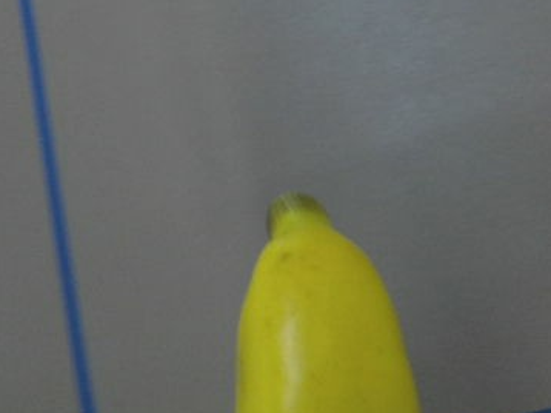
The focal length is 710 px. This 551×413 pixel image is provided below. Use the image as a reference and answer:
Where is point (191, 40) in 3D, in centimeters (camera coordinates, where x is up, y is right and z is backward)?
(10.7, -5.4, -45.1)

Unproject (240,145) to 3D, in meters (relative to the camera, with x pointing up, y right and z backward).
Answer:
(0.037, -0.021, -0.427)

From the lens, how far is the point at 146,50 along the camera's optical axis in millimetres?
458

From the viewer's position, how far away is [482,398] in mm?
366

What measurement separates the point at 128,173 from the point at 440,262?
197mm

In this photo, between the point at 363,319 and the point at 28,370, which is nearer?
the point at 363,319

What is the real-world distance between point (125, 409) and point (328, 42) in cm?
24.6

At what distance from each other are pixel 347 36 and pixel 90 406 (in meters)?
0.265

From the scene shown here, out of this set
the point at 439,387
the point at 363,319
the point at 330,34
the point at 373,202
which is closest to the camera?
the point at 363,319

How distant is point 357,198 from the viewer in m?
0.402

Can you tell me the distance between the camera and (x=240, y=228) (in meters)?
0.417

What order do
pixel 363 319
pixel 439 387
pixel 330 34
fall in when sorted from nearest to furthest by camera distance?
pixel 363 319 → pixel 439 387 → pixel 330 34

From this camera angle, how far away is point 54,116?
0.467 metres

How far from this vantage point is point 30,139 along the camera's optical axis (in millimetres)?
468

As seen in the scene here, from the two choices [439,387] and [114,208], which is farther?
[114,208]

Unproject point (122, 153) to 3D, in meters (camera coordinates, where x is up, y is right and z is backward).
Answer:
(0.034, -0.097, -0.447)

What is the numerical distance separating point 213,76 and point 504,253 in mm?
202

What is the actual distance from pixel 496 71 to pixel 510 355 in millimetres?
153

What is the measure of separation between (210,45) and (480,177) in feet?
0.610

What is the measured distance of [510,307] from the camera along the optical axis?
1.216 ft

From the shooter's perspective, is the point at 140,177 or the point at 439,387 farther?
the point at 140,177

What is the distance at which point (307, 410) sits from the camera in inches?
4.74

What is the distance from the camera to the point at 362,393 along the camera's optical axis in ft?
0.401
